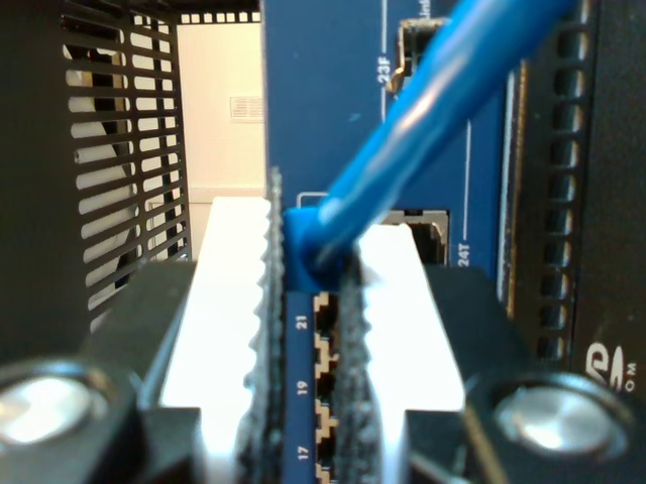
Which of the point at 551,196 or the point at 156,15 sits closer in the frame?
the point at 551,196

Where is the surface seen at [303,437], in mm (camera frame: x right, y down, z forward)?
(-6, 43, 135)

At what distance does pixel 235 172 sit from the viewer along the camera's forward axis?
2.60m

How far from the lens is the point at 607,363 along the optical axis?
0.365 feet

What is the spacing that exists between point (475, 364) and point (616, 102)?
0.182 feet

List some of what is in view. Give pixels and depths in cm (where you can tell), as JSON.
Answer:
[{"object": "cable", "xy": [434, 111]}, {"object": "blue network switch", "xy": [332, 111], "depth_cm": 12.1}]

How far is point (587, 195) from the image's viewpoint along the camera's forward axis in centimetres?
10.6

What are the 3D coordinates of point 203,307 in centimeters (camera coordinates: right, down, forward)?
(-1.7, 0.9, 8.3)

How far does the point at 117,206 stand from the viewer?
16.30 inches

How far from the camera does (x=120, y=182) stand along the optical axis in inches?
16.47

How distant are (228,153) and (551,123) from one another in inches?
100.41

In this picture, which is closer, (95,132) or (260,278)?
(260,278)

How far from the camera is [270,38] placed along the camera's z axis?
121mm

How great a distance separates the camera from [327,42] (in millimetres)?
119

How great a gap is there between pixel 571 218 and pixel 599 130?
1.5 cm

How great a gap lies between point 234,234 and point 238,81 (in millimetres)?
2553

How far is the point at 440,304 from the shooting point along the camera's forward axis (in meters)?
0.09

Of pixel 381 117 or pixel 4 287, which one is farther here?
pixel 4 287
